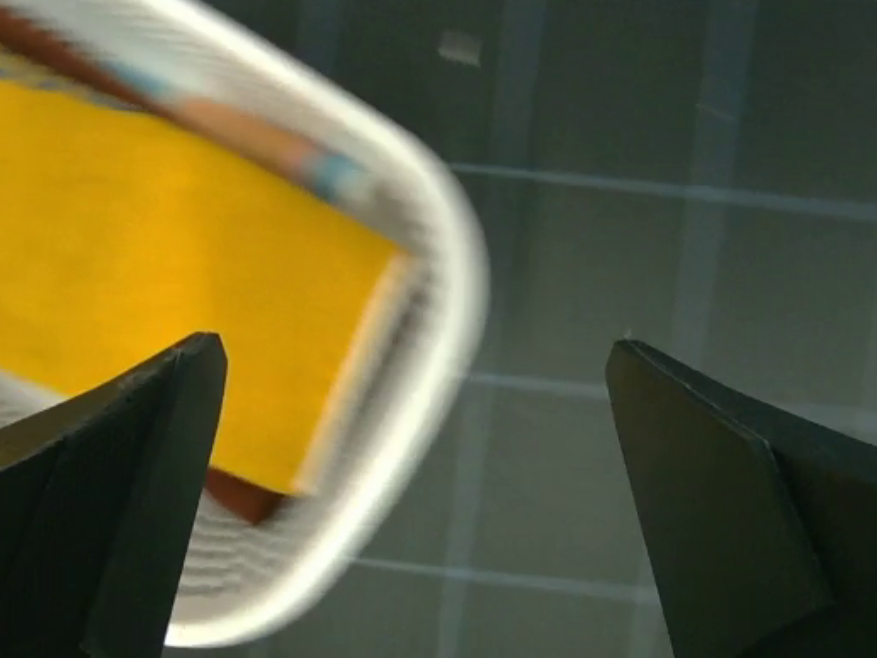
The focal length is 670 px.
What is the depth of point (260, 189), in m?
0.293
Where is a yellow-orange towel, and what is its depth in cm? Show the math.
Position in the image: (68, 233)
Opposite edges: (45, 385), (163, 121)
Size in pixels = √((163 - 45)² + (385 - 121)²) = 289 px
True size ≈ 13.0 cm
Depth = focal length × true size / size in pixels = 670 × 13.0 / 289 = 30.1 cm
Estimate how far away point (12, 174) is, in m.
0.294
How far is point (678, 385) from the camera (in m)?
0.110
